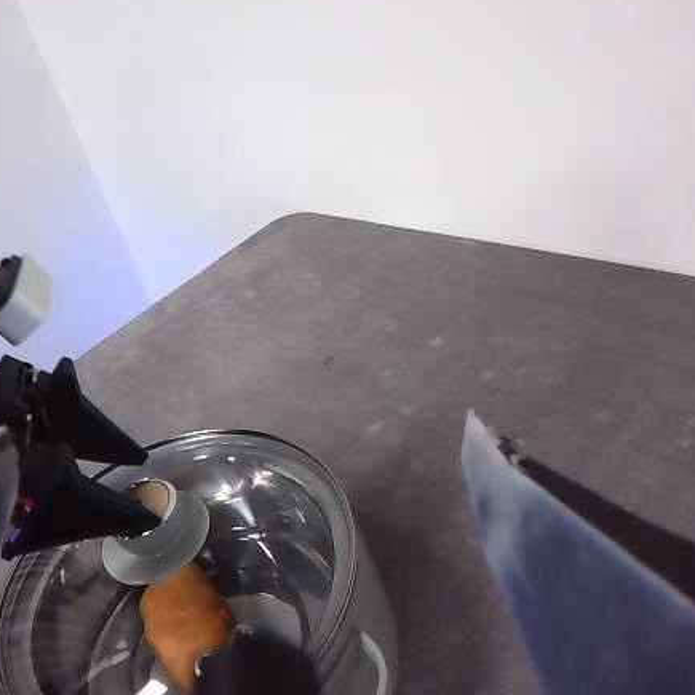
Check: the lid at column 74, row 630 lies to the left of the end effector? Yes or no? Yes.
